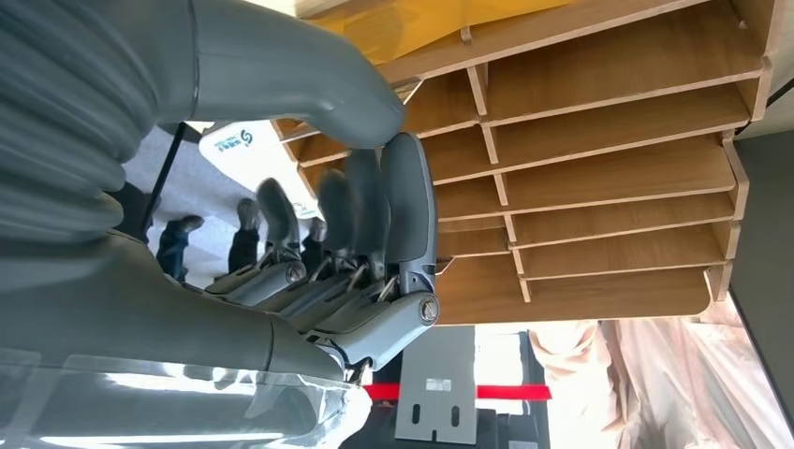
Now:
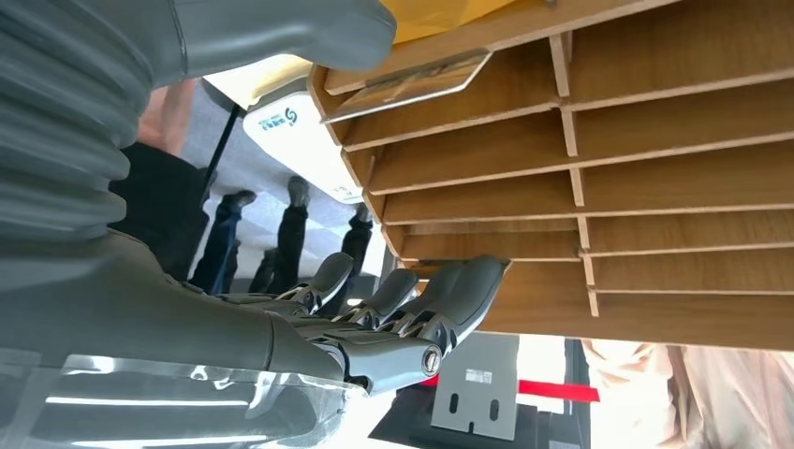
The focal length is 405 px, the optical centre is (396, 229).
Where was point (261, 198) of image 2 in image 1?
[209, 223]
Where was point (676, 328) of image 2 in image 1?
[591, 307]
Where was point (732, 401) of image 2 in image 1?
[663, 382]
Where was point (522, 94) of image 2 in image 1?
[450, 113]
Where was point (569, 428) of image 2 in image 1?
[527, 428]
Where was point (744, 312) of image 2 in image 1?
[643, 288]
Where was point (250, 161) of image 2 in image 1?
[196, 185]
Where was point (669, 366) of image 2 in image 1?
[607, 355]
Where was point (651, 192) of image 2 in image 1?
[559, 191]
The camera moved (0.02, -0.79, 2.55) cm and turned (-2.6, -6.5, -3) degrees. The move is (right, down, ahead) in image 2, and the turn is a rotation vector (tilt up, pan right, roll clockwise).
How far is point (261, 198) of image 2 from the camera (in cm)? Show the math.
Match in image 1: (209, 223)
Lens distortion: small
Without the rotation = (209, 223) rotated by (2.6, 6.5, 3) degrees = (263, 197)
Disparity in x = 263 - 261 = 2 px, too small to triangulate
Estimated depth: about 242.1 cm
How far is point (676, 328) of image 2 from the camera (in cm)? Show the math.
Match in image 1: (591, 307)
Lens distortion: small
Without the rotation = (591, 307) rotated by (2.6, 6.5, 3) degrees = (645, 304)
Disparity in x = 645 - 676 = -31 px
Pixels from centre = 645 - 396 = 249 px
Depth = (focal length * move right - pixels from centre * move ahead) / disparity = (405 * 0.02 - 249 * 2.55) / (-31) = (8.1 - 634.95) / (-31) = -626.85 / (-31) = 20.2 cm
